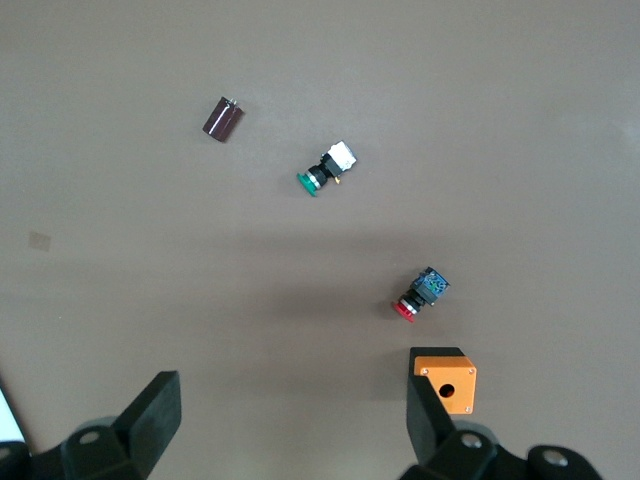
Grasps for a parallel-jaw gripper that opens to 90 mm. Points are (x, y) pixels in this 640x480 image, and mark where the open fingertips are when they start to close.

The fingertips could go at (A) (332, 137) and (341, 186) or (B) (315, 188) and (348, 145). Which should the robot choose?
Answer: A

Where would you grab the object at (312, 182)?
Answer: [[314, 152], [340, 187]]

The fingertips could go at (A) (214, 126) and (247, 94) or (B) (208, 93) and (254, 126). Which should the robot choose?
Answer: B

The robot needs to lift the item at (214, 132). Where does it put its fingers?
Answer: [[208, 109], [240, 132]]

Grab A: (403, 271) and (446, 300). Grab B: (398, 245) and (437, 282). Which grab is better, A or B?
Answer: A

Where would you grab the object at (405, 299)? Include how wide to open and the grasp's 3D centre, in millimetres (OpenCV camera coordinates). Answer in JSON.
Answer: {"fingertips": [[400, 316], [438, 267]], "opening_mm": 90, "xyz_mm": [140, 74, 561]}

